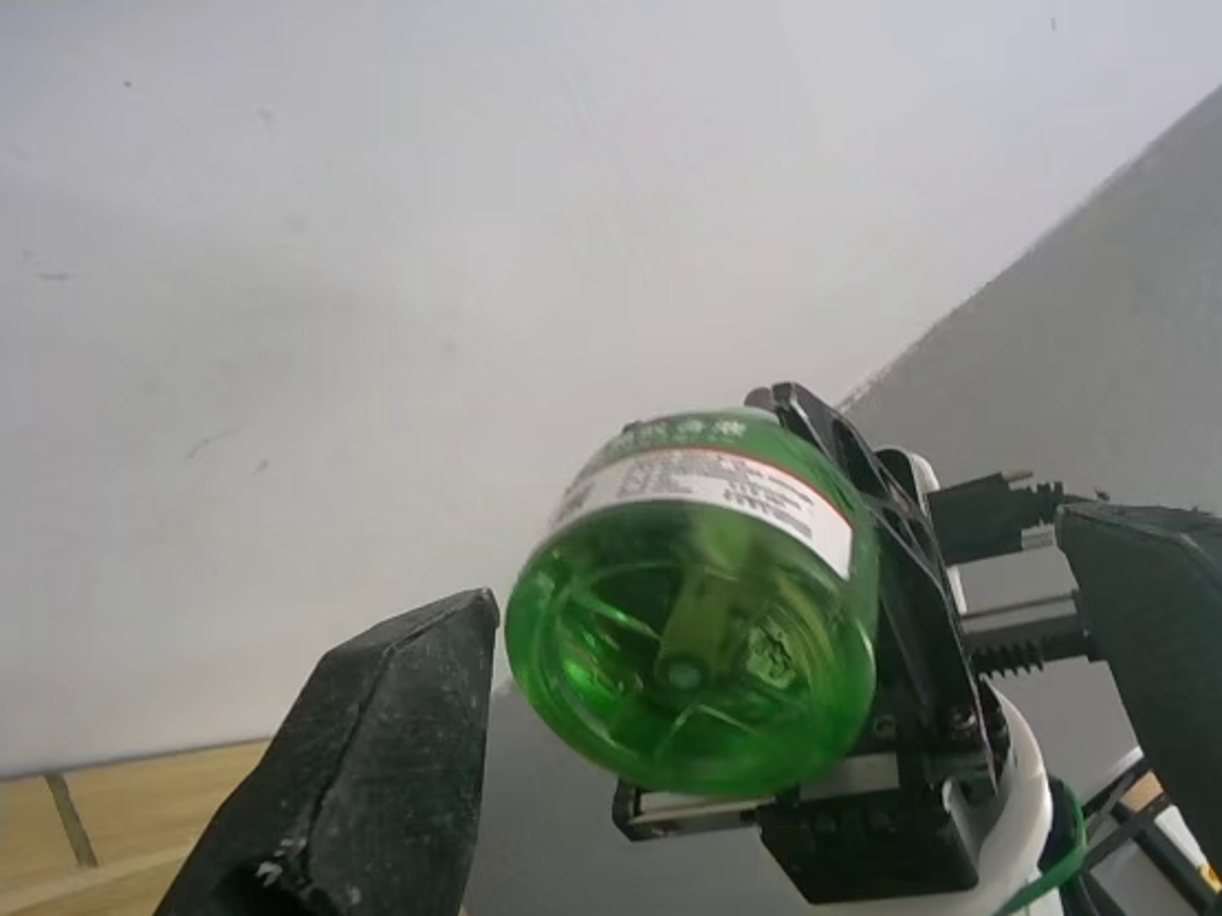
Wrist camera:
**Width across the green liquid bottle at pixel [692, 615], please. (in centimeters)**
4.2

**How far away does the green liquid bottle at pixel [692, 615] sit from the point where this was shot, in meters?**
0.100

